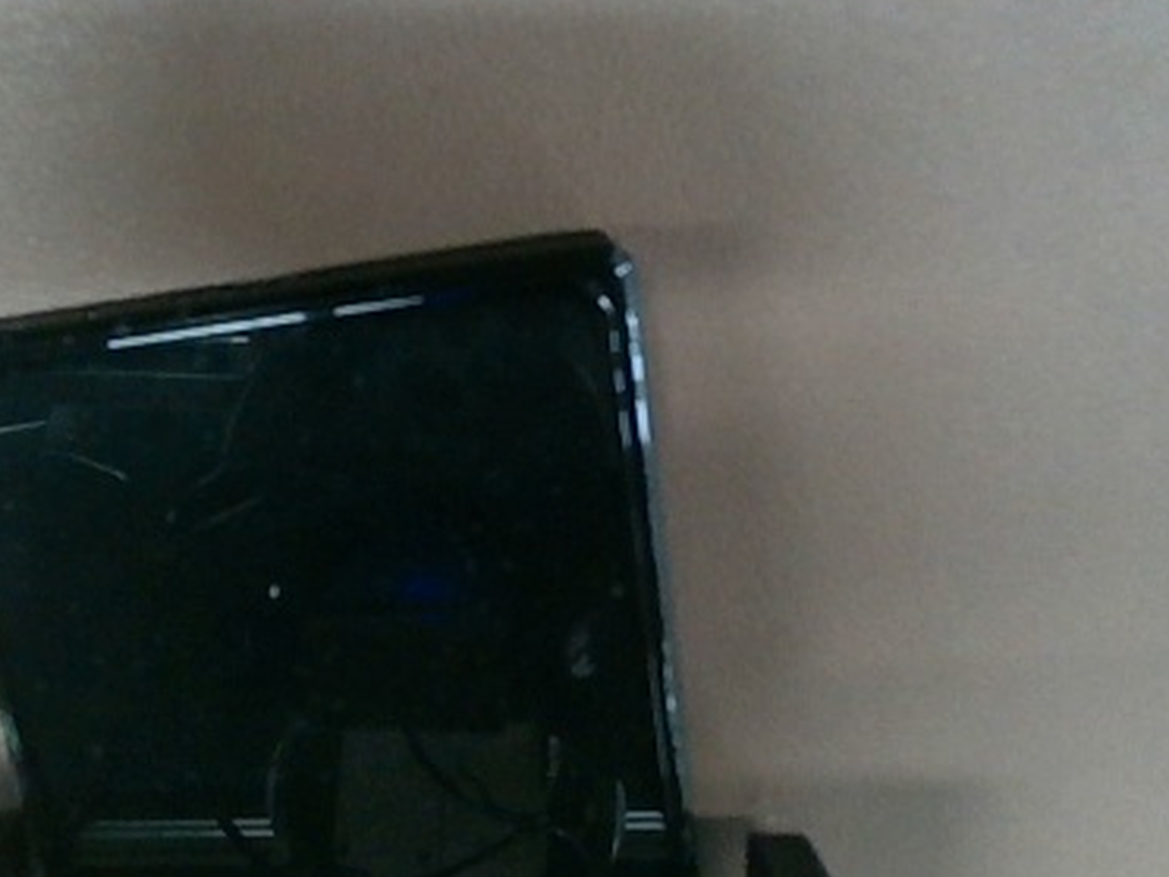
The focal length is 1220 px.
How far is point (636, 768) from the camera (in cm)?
12.7
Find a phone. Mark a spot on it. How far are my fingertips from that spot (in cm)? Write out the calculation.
Where the fingertips would meet: pixel (399, 859), depth ≈ 16.4 cm
Phone: pixel (306, 545), depth ≈ 11.9 cm
Forward = object depth - fingertip depth = 11.9 - 16.4 = -4.5 cm
Right of the fingertips ≈ -0.6 cm
Down from the fingertips ≈ -4.7 cm
Total distance = √(forward² + right² + down²) = √((-4.5)² + (-0.6)² + (-4.7)²) = 6.5 cm
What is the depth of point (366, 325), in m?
0.112
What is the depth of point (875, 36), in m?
0.117
